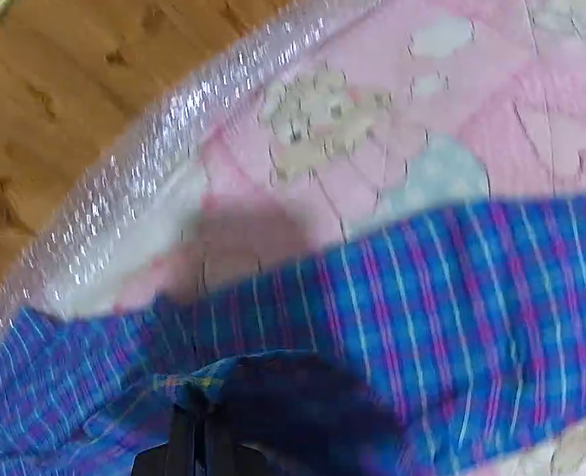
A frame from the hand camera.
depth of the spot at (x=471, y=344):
8 in
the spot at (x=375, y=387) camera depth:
8 in
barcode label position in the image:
not in view
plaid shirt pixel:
(x=500, y=316)
